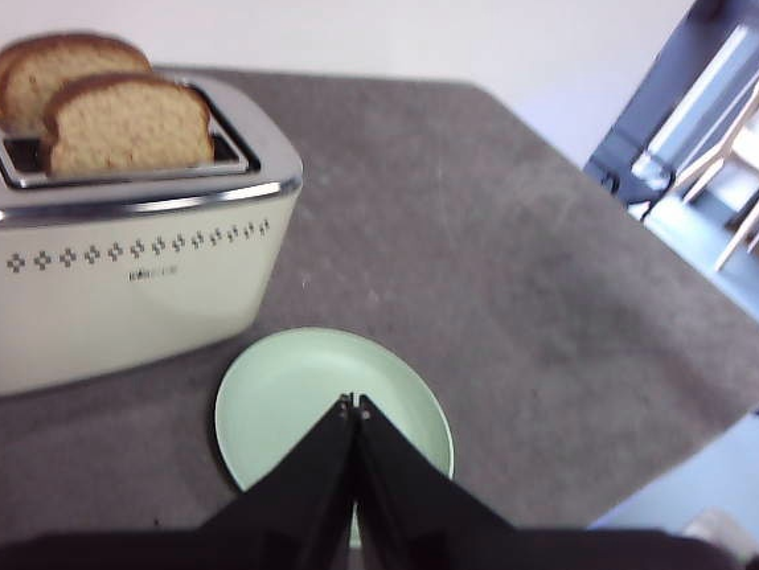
the bread near [33, 68] offset from fingertips: 197 mm left, then 72 mm up, then 282 mm forward
end effector to the toaster near [60, 281] axial: 227 mm
the pale green plate near [286, 380] axial distance ahead of gripper: 349 mm
gripper lateral delta to the toaster near [60, 281]: 176 mm left
the pale green plate near [286, 380] offset left or right of the gripper: 59 mm left
